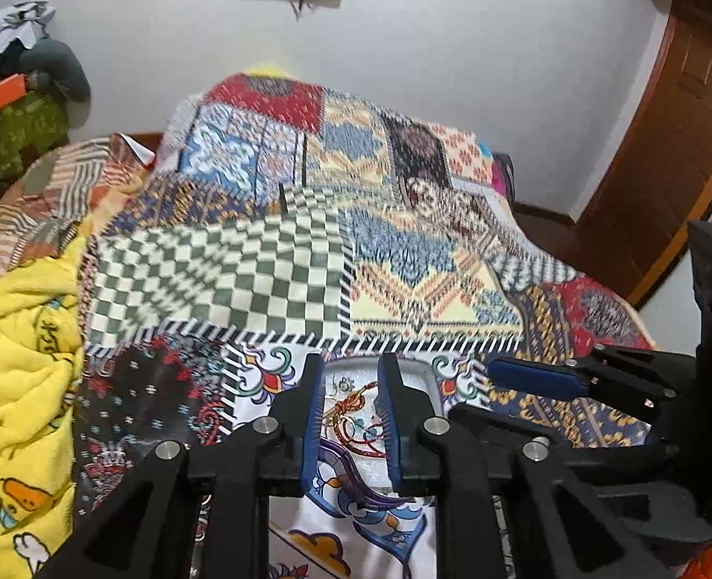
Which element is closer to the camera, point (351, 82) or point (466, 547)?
point (466, 547)

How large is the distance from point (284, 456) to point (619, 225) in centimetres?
222.4

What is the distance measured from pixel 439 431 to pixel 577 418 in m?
0.29

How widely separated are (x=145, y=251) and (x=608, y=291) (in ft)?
1.98

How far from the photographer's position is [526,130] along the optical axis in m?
1.45

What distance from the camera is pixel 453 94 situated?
1285 mm

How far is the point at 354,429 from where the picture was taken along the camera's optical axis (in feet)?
0.60

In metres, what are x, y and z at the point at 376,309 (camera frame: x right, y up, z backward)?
(0.016, -0.017, -0.266)

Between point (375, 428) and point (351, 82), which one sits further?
point (351, 82)

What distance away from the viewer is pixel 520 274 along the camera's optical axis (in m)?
0.38

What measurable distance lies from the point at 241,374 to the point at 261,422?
0.450 feet

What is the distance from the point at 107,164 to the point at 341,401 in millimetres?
870

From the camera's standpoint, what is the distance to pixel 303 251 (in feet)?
0.87

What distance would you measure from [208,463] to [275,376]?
0.15m

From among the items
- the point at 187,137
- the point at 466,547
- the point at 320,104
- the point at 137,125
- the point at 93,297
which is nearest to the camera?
the point at 466,547

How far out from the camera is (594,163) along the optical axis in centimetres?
164.0

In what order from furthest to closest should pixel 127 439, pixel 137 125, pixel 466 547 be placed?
1. pixel 137 125
2. pixel 127 439
3. pixel 466 547

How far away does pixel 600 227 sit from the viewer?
1.66 metres

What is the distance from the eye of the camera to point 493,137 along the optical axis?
4.857 ft

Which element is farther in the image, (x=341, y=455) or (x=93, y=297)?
(x=93, y=297)

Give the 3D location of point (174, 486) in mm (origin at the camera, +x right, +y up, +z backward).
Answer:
(-40, -44, -54)

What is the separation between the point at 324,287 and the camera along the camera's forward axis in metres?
0.26

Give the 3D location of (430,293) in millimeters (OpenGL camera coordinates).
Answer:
(66, -4, -283)
